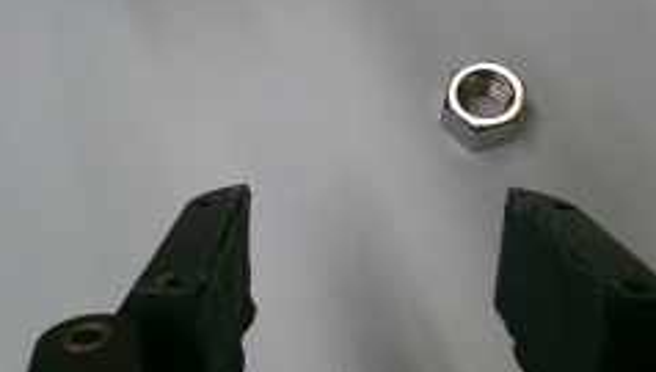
From the surface at [464, 318] to the surface at [629, 271] it is 0.083 m.
Between the surface at [599, 67] and the surface at [59, 177], the distance is 0.165 m.
In camera coordinates, the surface at [464, 318] has a depth of 0.153 m.
Along the camera's viewing axis, the surface at [629, 271] is 0.073 m out.
The camera sees the surface at [279, 95] at a depth of 0.186 m.
A string stretched from the surface at [279, 95] to the surface at [50, 199] would measure 0.076 m.
In this image, the depth of the surface at [621, 73] is roughly 0.175 m.
